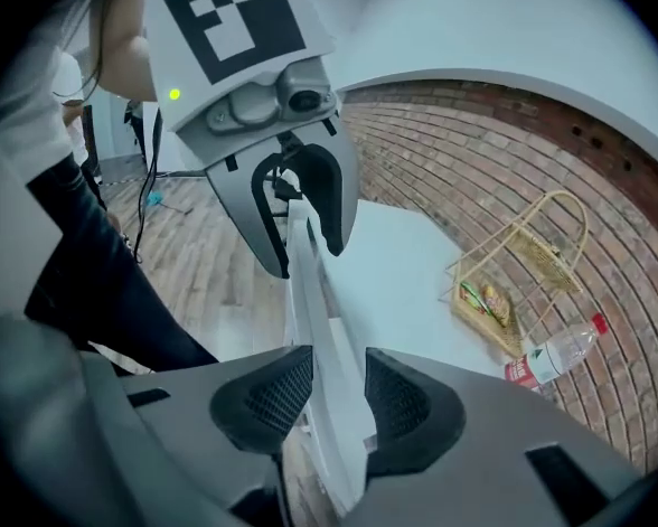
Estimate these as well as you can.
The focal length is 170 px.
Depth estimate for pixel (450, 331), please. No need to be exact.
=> around 27 cm
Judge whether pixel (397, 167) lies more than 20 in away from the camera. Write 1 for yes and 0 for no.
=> 1
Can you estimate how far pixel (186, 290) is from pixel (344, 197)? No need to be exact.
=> around 122 cm
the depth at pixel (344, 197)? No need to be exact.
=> around 13 cm
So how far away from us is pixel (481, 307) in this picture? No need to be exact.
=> around 31 cm
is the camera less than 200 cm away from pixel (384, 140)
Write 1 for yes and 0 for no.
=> 1
